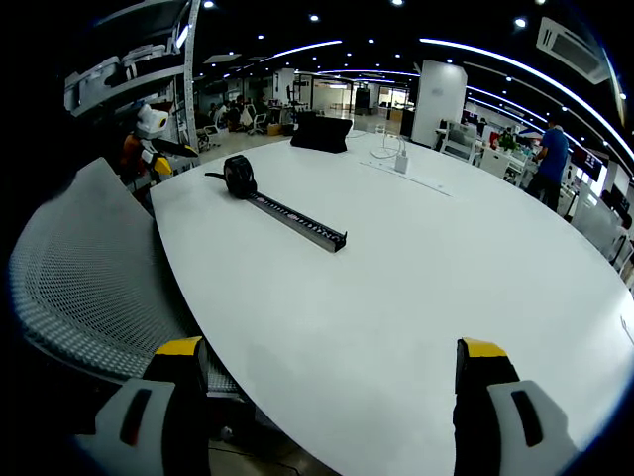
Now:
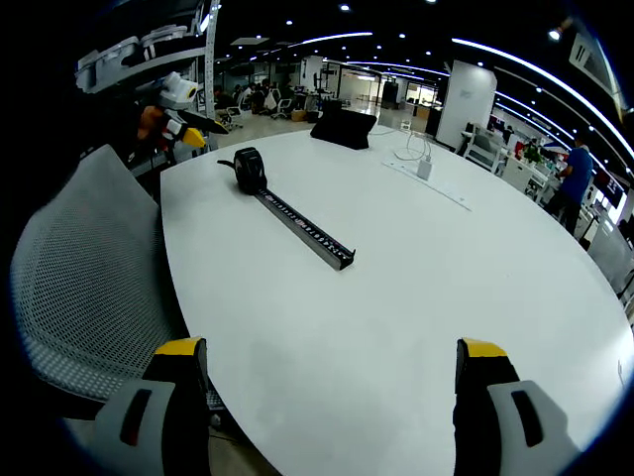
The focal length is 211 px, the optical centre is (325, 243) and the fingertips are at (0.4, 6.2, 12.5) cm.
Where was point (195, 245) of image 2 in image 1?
[193, 249]
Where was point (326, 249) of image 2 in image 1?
[320, 235]
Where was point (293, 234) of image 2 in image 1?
[287, 227]
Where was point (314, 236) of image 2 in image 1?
[307, 226]
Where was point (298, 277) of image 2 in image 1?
[296, 262]
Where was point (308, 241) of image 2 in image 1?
[302, 231]
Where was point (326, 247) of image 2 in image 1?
[319, 234]
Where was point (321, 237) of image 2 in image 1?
[314, 226]
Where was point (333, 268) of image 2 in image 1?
[328, 251]
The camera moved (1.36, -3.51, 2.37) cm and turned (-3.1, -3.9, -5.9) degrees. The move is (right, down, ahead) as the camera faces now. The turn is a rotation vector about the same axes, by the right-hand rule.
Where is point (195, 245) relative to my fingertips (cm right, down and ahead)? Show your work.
In image 1: (193, 249)
Lens distortion: too large to triangulate
Estimated depth: about 28.6 cm
Right of the camera: about -20.3 cm
Down from the camera: about 0.3 cm
Offset = (right, down, depth) - fingertips = (-20.3, 0.3, 28.6) - (0.4, 6.2, 12.5) = (-20.7, -5.9, 16.1) cm
If I closed now, would that point be between the fingertips? no
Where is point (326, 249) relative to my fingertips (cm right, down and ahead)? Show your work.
In image 1: (320, 235)
Lens distortion: small
With the camera's turn undone = (320, 235) rotated by (3.1, 3.9, 5.9) degrees = (336, 224)
Shift in y = 224 - 249 = -25 px
Pixels from centre = 224 - 243 = -19 px
Depth = (focal length * move down - pixels from centre * move ahead) / shift = (211 * (-3.51) - (-19) * 2.37) / (-25) = (-740.61 - (-45.03)) / (-25) = -695.58 / (-25) = 27.8 cm
Right of the camera = (x - centre x) * depth / focal length = (326 - 325) * 27.8 / 211 = 0.1 cm
Down from the camera = (y - centre y) * depth / focal length = (249 - 243) * 27.8 / 211 = 0.8 cm
Offset = (right, down, depth) - fingertips = (0.1, 0.8, 27.8) - (0.4, 6.2, 12.5) = (-0.3, -5.4, 15.3) cm
If I closed now, would that point be between the fingertips? no
